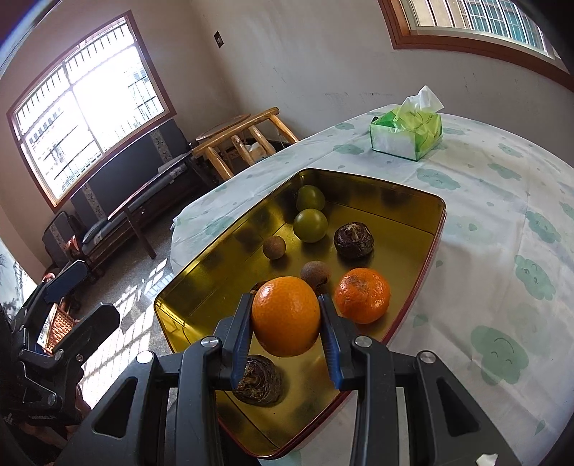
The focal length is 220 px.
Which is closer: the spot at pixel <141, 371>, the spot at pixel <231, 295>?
The spot at pixel <141, 371>
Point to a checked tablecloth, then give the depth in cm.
The camera can't see the checked tablecloth from here.
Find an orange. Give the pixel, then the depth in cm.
<362, 296>, 14 centimeters
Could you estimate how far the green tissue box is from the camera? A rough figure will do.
Approximately 28 centimeters
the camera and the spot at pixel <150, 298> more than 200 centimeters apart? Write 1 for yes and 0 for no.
0
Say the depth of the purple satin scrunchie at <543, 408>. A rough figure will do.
I can't find the purple satin scrunchie in this picture.
